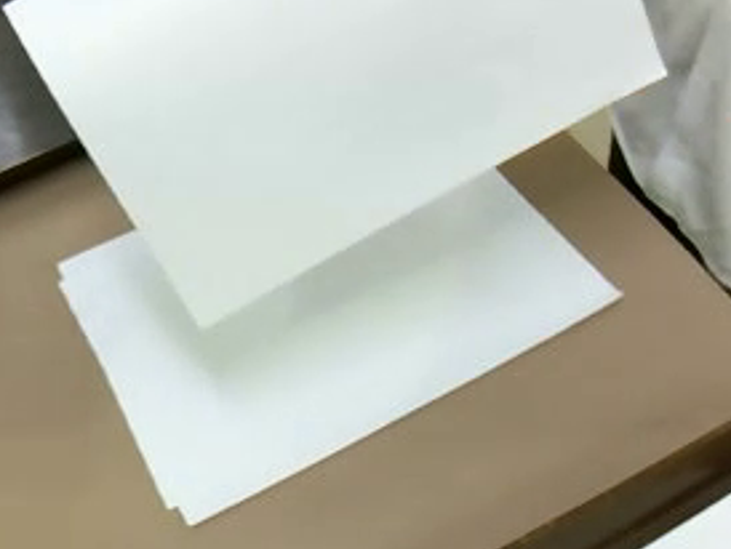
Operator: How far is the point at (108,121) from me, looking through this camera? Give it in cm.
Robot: 42.6 centimeters
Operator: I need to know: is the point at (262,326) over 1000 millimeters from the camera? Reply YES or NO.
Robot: NO
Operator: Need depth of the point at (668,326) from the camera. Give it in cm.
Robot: 57.3 centimeters
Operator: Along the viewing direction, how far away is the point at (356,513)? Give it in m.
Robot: 0.500 meters
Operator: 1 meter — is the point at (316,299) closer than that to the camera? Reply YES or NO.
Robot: YES
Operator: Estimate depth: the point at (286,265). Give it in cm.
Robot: 47.3 centimeters
